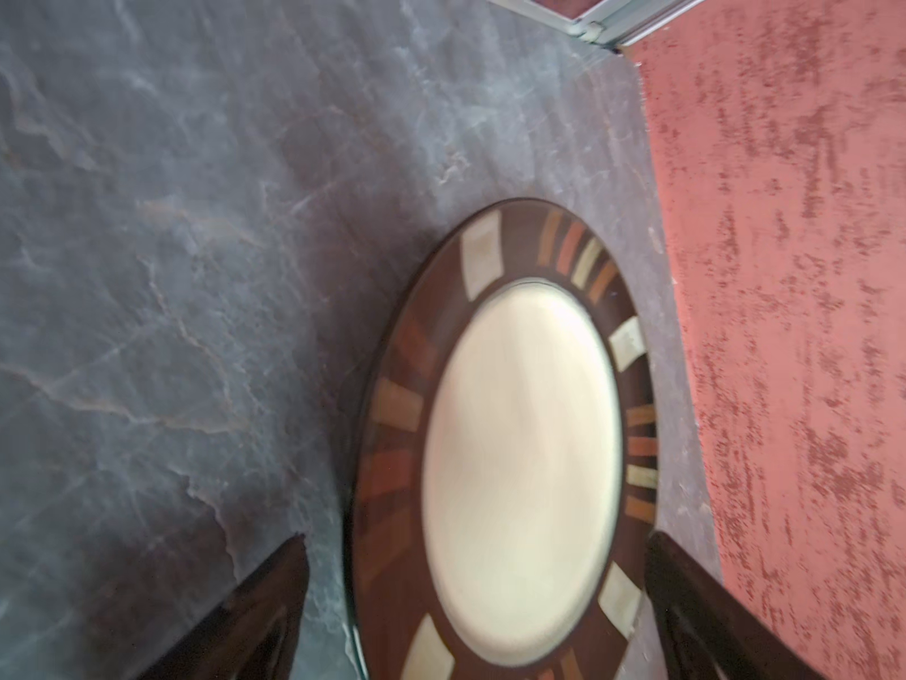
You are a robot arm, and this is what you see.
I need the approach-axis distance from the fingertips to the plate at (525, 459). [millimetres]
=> Estimated 73 millimetres.
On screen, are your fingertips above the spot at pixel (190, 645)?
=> Yes.
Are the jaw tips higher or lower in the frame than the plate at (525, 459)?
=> In the frame, the jaw tips appear lower than the plate at (525, 459).
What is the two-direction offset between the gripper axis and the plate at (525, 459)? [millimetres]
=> Shift 24 millimetres right and 39 millimetres down.
